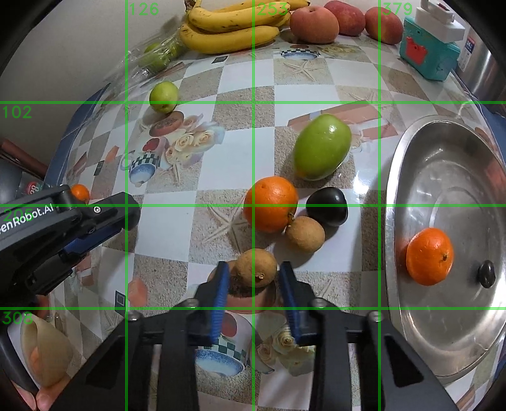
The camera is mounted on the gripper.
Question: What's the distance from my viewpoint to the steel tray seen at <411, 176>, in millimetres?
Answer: 115mm.

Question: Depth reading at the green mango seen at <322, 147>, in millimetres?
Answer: 115mm.

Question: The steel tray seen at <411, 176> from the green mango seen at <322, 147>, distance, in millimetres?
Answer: 84mm.

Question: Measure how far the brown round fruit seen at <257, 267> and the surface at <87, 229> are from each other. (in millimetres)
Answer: 105mm.

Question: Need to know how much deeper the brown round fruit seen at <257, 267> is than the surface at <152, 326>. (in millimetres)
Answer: 49mm.

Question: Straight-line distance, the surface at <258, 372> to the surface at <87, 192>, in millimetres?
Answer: 301mm.

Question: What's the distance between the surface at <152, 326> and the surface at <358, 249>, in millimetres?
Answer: 134mm.

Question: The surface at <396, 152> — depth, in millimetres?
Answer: 100mm.

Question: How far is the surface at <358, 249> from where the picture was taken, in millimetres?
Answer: 123mm.

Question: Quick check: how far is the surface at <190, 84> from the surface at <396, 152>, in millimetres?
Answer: 255mm.

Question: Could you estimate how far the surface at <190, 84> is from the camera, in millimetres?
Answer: 211mm.

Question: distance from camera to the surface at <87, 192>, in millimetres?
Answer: 203mm.

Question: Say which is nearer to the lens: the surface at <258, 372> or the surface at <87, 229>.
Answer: The surface at <87, 229>.

